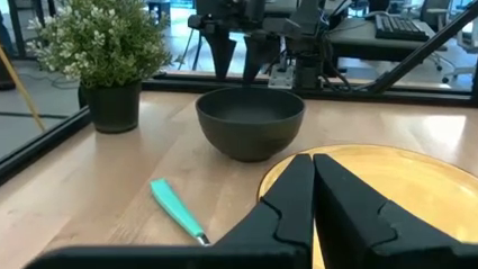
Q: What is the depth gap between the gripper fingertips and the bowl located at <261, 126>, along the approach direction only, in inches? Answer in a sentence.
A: Counting only the direction the gripper points, the bowl located at <261, 126> is ahead of the jaw tips by 12.2 inches.
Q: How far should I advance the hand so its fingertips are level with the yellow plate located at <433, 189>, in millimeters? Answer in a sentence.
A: Depth-wise, along the approach, the yellow plate located at <433, 189> lies in front of the fingers by 276 millimeters.
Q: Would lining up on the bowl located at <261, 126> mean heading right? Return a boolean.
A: false
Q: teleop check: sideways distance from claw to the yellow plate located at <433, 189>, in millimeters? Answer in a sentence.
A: Lining my fingers up with the yellow plate located at <433, 189> takes a sideways move of 170 millimeters to the right.
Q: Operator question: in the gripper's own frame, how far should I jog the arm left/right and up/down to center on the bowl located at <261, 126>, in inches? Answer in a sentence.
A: Move the gripper 1.4 inches to the left and 4.5 inches down.
